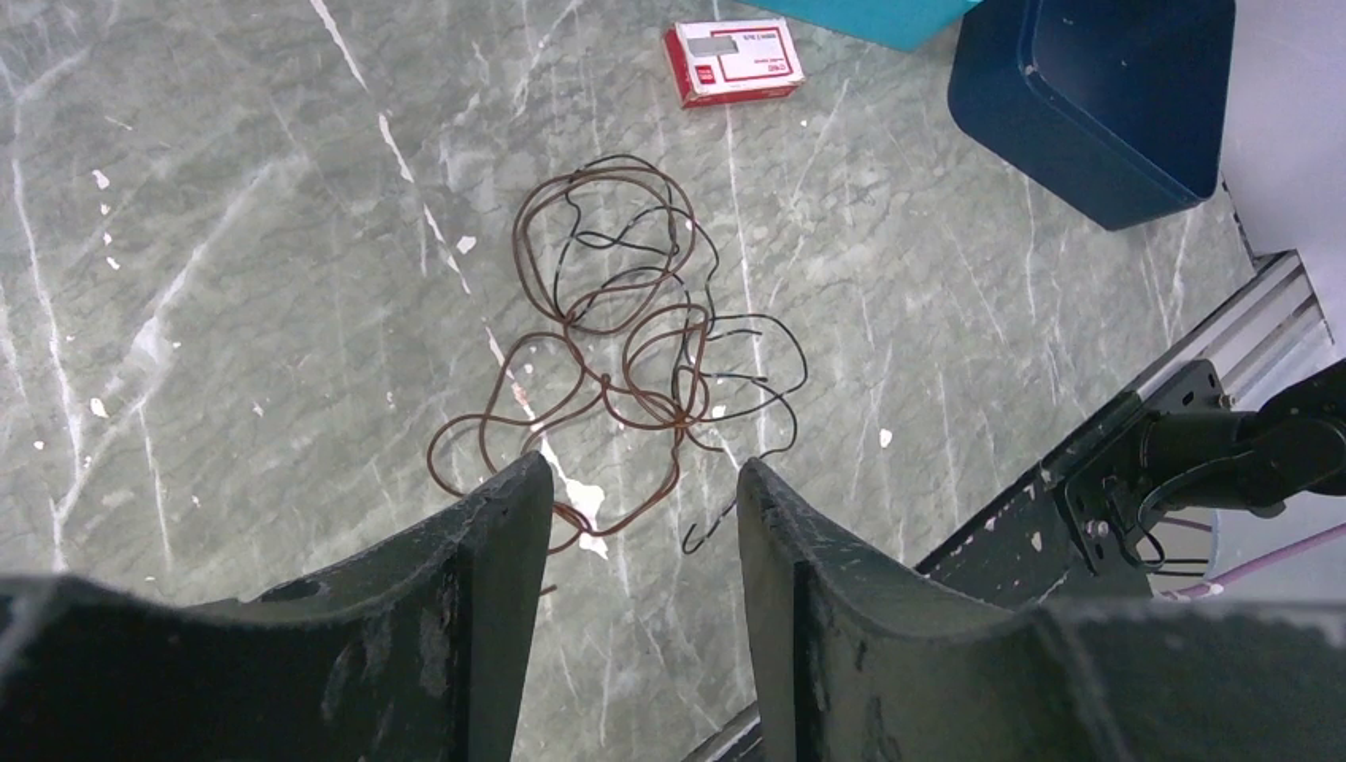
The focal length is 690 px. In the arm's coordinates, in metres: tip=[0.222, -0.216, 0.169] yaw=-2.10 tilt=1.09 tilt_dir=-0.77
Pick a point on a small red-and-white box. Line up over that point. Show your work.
Small red-and-white box: pixel (734, 59)
Spot straight below the gripper: (498, 474)
Offset right in the image ≈ 0.104 m
Offset up in the image ≈ 0.210 m
Image right, in the arm's axes = (cos(yaw), sin(yaw)) = (cos(-2.10), sin(-2.10)) = (-0.505, -0.863)
Image up, in the arm's axes = (-sin(yaw), cos(yaw)) = (0.863, -0.505)
Move = offset right × image right + offset up × image up = 0.104 × (-0.505, -0.863) + 0.210 × (0.863, -0.505) = (0.129, -0.196) m
New position = tip + move = (0.222, -0.216) + (0.129, -0.196) = (0.351, -0.412) m
Distance to move = √(0.129² + (-0.196)²) = 0.235 m
Already lined up (within 0.02 m)? 0.235 ≥ 0.02, so no
